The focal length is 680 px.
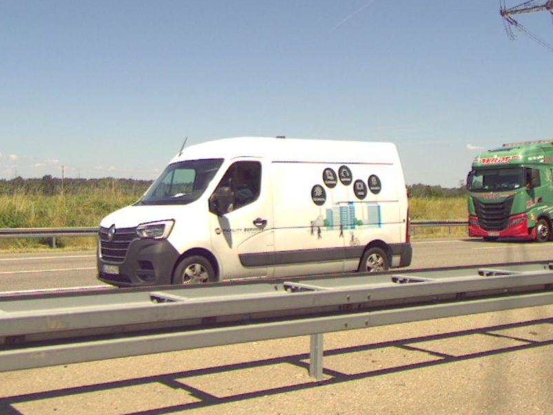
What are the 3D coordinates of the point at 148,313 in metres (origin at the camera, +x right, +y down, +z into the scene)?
(-0.79, 0.63, 4.16)

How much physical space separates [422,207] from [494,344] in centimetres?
615

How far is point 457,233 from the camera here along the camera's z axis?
13.5 metres

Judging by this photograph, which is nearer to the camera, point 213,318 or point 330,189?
point 213,318

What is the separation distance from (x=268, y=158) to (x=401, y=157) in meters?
2.41

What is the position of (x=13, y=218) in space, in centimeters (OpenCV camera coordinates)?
(-967, 40, 2391)

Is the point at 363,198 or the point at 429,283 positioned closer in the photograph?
the point at 429,283

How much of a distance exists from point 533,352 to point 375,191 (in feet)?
18.6

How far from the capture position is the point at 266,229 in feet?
34.4

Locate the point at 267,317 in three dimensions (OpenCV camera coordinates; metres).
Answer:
(-0.08, 0.73, 4.86)

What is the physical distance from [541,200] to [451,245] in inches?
690

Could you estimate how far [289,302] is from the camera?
496 centimetres

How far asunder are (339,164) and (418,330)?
4767 millimetres

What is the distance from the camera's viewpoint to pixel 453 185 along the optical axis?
13.6 meters

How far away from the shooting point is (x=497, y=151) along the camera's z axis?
3096 centimetres

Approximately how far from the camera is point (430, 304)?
19.6 ft

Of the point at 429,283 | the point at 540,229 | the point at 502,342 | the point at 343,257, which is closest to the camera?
the point at 429,283

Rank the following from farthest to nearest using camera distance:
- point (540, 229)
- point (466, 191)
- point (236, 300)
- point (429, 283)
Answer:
point (540, 229) > point (466, 191) > point (429, 283) > point (236, 300)

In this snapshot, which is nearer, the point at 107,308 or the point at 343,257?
the point at 107,308

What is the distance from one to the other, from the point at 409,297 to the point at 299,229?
5.08m

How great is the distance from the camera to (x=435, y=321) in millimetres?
8105

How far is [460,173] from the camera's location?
45.1 ft

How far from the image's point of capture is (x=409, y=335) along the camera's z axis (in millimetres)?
7283
